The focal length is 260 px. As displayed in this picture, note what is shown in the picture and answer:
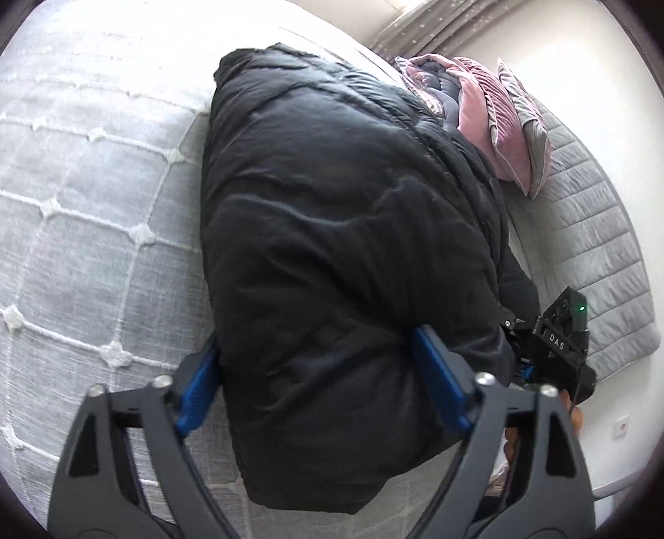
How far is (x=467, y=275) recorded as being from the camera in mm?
98

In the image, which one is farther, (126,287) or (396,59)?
(396,59)

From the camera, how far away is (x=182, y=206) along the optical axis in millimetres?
139

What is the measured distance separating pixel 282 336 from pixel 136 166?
0.149 metres

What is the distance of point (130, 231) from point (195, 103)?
0.145 metres

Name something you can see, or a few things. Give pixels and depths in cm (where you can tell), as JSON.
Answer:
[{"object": "black puffer jacket", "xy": [340, 207], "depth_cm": 8.7}, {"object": "quilted grey headboard", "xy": [580, 232]}, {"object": "grey grid-stitched bed cover", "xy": [83, 207]}]

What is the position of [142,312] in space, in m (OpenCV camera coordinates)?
(-0.091, 0.023, 0.103)

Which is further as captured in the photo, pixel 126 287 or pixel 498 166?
pixel 498 166

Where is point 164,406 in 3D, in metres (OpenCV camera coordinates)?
(-0.044, 0.039, 0.053)

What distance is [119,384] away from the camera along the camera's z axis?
0.082 metres

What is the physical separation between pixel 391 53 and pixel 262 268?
2404 millimetres

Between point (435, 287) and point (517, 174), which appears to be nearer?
point (435, 287)

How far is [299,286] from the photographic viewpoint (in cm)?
8.1

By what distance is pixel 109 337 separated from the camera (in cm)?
8.8

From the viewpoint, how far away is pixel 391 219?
94 mm

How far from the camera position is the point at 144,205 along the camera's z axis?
12.3 centimetres

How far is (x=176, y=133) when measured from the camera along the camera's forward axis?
0.507 ft

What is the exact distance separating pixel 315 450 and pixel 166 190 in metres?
0.161
